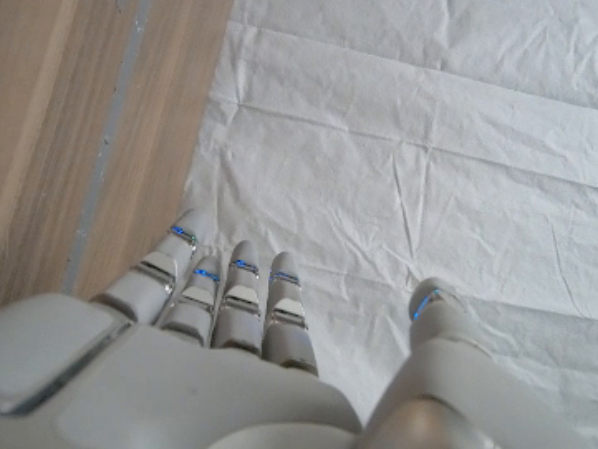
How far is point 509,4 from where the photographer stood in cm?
61.0

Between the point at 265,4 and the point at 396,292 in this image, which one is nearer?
the point at 396,292

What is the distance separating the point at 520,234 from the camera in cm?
57.5

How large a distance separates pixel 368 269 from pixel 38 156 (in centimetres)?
42.3

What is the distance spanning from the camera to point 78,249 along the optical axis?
0.254 metres

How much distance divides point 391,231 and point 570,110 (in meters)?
0.351

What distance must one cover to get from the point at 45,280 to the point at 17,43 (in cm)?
12.2

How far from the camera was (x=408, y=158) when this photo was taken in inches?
22.44

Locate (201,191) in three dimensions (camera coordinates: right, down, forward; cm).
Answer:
(-13.8, -4.1, 52.4)

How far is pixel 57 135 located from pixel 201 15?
11.12 inches

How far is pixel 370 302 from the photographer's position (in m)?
0.525

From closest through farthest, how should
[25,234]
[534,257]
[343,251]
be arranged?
[25,234] < [343,251] < [534,257]

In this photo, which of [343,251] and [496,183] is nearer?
[343,251]

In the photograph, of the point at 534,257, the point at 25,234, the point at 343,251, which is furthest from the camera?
the point at 534,257

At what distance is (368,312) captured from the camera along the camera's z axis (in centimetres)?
52.3

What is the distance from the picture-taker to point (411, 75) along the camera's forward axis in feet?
1.917

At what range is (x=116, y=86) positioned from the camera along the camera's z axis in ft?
0.865

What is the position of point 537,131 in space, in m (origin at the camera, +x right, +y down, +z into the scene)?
(0.377, -0.133, 0.597)

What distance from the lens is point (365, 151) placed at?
1.854 ft

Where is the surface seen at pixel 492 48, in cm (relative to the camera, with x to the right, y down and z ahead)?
(30.3, -25.1, 60.1)

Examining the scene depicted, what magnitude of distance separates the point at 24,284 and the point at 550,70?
733 millimetres

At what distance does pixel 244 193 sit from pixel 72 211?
302 mm
